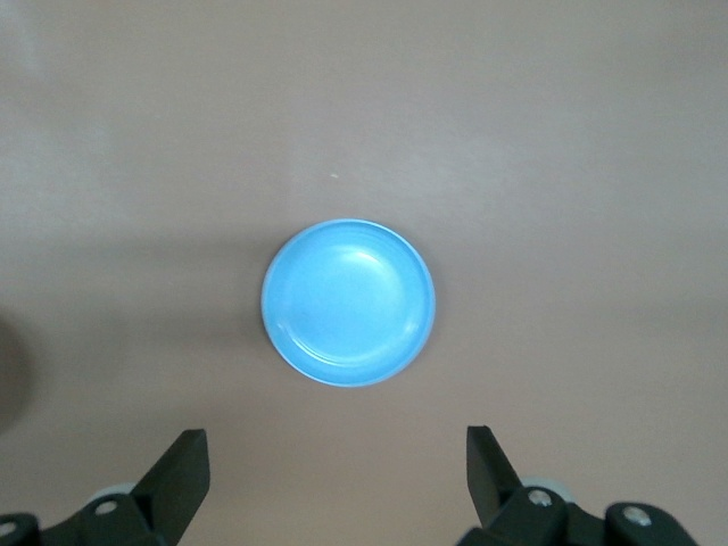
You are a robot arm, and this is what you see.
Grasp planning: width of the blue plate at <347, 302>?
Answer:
The blue plate at <347, 302> is approximately 0.202 metres in width.
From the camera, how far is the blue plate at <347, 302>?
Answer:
Measured from the camera, the blue plate at <347, 302> is 0.525 metres away.
